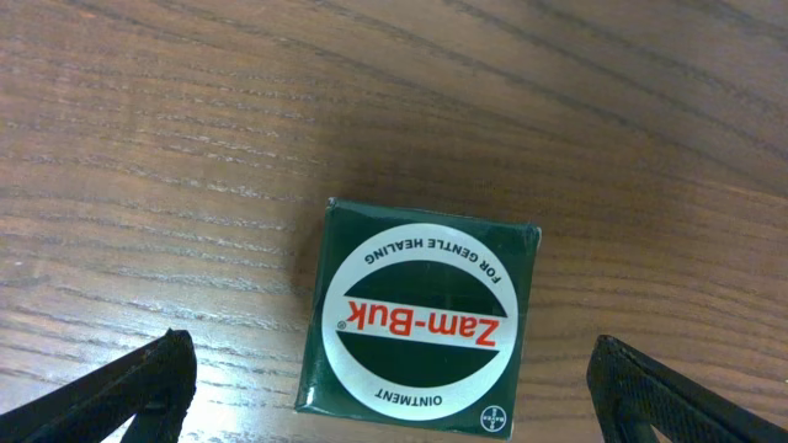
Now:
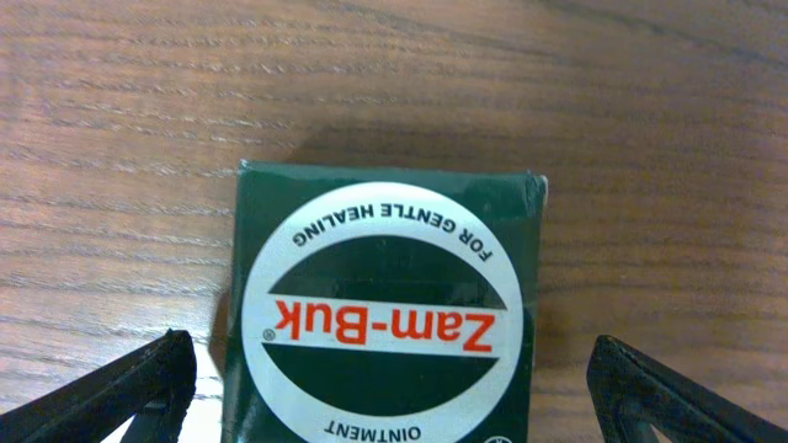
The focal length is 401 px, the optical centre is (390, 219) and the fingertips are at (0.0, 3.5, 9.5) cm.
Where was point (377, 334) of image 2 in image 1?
[418, 329]
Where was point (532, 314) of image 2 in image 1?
[524, 321]
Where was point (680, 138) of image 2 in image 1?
[631, 201]
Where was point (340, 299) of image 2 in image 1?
[394, 303]
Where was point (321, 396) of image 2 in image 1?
[375, 371]
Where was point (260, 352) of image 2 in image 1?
[334, 337]
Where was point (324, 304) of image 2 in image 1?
[383, 306]
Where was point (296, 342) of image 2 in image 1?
[360, 331]
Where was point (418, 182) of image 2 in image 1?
[455, 226]
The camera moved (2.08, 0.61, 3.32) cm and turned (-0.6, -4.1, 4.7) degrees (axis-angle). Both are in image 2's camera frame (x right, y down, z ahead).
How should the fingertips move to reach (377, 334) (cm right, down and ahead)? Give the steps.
Match in image 1: (418, 329)
Lens distortion: small
Corrected for the turn = (418, 329) rotated by (0.6, 4.1, -4.7) degrees = (456, 322)
Disparity in x = 456 - 377 = 79 px
Pixels from centre = 456 - 390 = 66 px
Depth = (focal length * move right - pixels from centre * move ahead) / disparity = (401 * 2.08 - 66 * 3.32) / 79 = (834.08 - 219.12) / 79 = 614.96 / 79 = 7.8 cm
Right of the camera = (x - centre x) * depth / focal length = (377 - 390) * 7.8 / 401 = -0.3 cm
Down from the camera = (y - centre y) * depth / focal length = (334 - 219) * 7.8 / 401 = 2.2 cm
From the fingertips = (right, down, depth) - fingertips = (-0.3, 2.2, 7.8) - (0.0, 3.5, 9.5) = (-0.3, -1.3, -1.7) cm
If I closed now, would that point be between the fingertips? no
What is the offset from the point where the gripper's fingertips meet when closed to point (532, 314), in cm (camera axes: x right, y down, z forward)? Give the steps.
Match in image 1: (524, 321)
Lens distortion: small
Corrected for the turn = (524, 321) rotated by (0.6, 4.1, -4.7) degrees = (564, 307)
Disparity in x = 564 - 532 = 32 px
Pixels from centre = 564 - 390 = 174 px
Depth = (focal length * move right - pixels from centre * move ahead) / disparity = (401 * 2.08 - 174 * 3.32) / 32 = (834.08 - 577.68) / 32 = 256.4 / 32 = 8.0 cm
Right of the camera = (x - centre x) * depth / focal length = (532 - 390) * 8.0 / 401 = 2.8 cm
Down from the camera = (y - centre y) * depth / focal length = (314 - 219) * 8.0 / 401 = 1.9 cm
From the fingertips = (right, down, depth) - fingertips = (2.8, 1.9, 8.0) - (0.0, 3.5, 9.5) = (2.8, -1.6, -1.5) cm
If I closed now, would that point be between the fingertips? no
